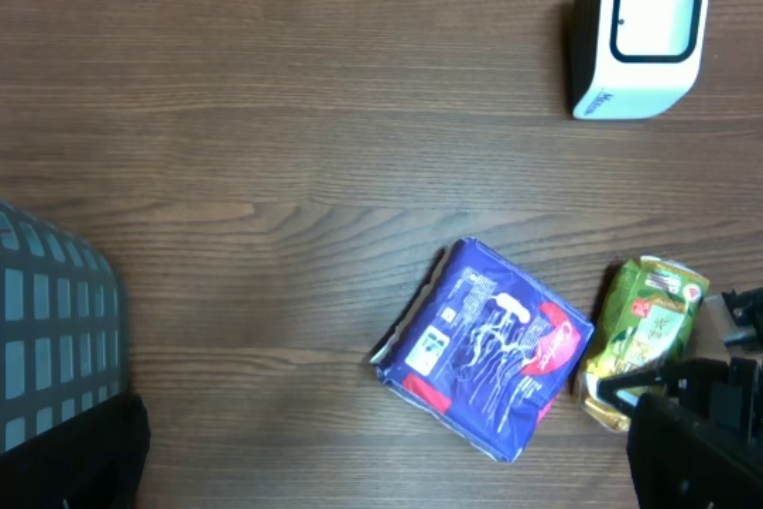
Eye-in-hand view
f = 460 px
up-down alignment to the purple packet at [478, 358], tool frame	Down 0.143m
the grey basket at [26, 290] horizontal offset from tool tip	Left 0.180m
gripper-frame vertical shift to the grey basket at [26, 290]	Down 0.045m
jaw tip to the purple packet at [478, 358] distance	0.255m
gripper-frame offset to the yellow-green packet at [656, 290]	Right 0.224m, then down 0.116m, then forward 0.251m
